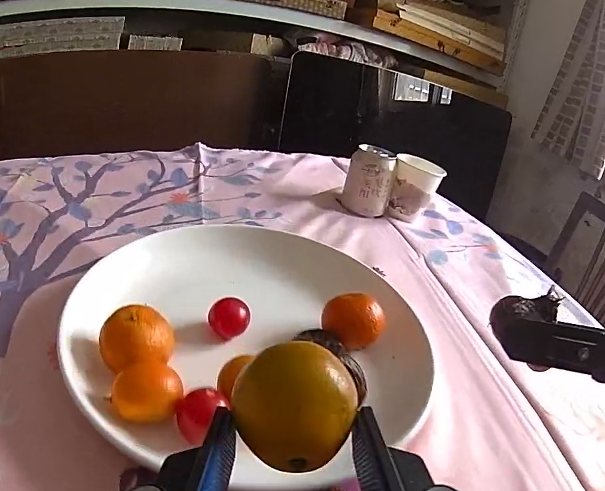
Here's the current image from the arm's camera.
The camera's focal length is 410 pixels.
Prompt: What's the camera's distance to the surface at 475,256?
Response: 0.517 meters.

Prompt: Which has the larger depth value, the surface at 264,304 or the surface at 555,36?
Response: The surface at 555,36.

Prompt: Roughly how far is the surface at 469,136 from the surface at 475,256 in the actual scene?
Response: 1.129 meters.

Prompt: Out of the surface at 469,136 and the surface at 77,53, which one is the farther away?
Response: The surface at 469,136.

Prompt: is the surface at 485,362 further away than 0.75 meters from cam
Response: No.

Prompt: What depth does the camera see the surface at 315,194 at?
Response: 0.595 meters.

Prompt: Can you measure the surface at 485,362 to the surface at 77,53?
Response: 1.205 meters.

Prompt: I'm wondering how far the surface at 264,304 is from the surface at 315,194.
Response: 0.296 meters.

